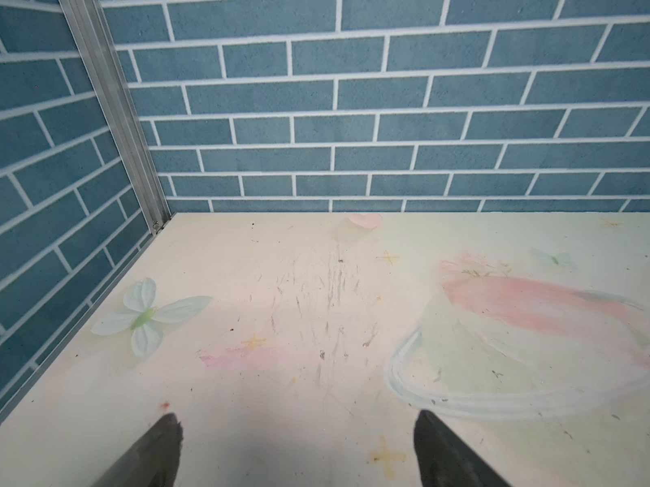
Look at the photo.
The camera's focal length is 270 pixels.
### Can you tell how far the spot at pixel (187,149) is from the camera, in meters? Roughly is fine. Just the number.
0.44

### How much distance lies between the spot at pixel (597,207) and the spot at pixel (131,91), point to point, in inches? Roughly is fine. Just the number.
29

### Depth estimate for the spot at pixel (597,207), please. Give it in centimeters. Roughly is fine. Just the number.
50

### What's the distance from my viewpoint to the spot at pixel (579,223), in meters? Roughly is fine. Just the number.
0.44

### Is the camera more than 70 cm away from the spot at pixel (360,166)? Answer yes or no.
no

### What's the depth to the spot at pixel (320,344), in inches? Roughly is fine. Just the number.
10

